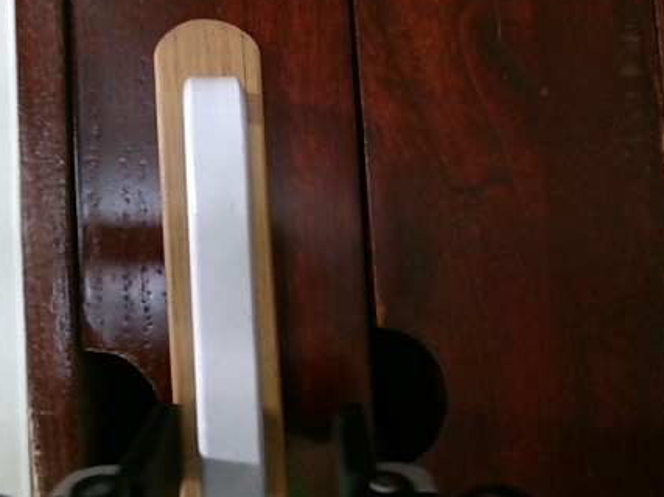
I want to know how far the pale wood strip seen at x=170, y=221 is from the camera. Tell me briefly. Around 15.9 centimeters.
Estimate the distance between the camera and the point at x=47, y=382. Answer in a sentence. The depth is 15.8 centimeters.
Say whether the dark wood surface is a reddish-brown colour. Yes, it is.
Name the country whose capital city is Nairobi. Kenya
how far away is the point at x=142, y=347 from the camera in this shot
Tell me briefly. About 16.4 centimeters.
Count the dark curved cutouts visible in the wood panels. Two cutouts.
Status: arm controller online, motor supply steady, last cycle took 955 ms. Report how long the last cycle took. 955 ms
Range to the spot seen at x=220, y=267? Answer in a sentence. Its depth is about 13.4 centimeters.
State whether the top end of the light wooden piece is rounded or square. The top end is rounded.
